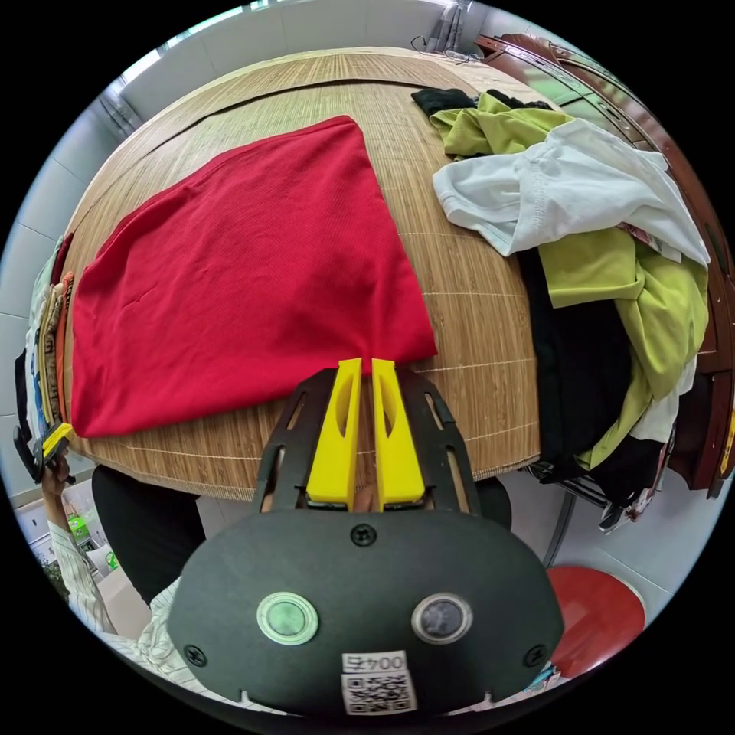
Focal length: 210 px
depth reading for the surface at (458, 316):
197 mm
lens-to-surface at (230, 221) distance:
189 mm
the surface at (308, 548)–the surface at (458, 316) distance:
213 mm
